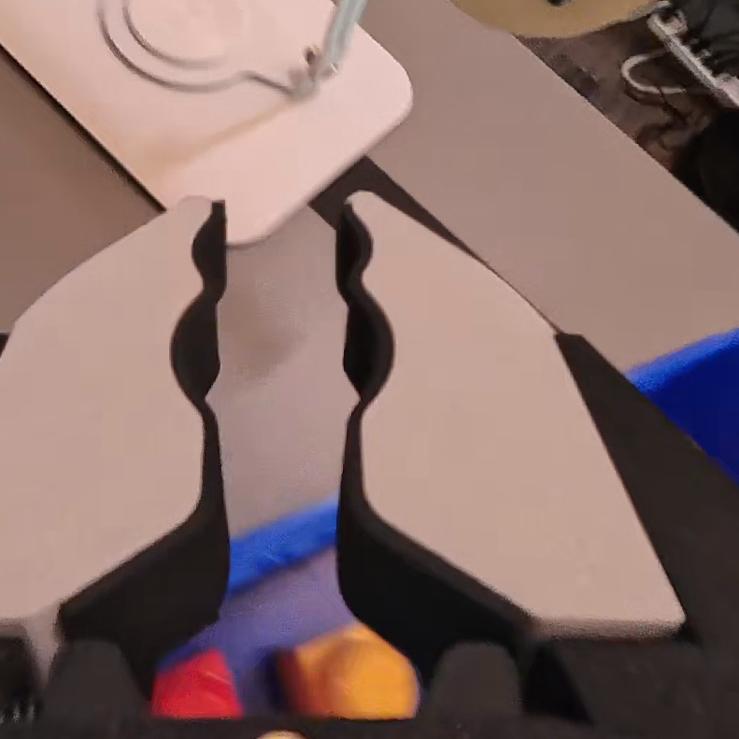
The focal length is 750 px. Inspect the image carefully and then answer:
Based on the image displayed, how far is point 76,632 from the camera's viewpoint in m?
0.065

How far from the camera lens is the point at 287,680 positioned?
0.289 meters

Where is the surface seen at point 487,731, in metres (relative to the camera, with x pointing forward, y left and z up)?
(0.058, -0.007, -0.024)

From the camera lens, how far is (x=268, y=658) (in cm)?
29.9

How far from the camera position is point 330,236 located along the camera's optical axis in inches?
14.41

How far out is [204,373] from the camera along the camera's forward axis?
0.104 meters

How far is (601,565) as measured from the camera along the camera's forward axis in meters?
0.074

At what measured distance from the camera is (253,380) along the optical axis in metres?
0.331

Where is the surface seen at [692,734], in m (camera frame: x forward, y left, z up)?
(0.064, -0.023, -0.026)

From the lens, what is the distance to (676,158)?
4.964 feet

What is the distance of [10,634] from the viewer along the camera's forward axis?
2.49 inches
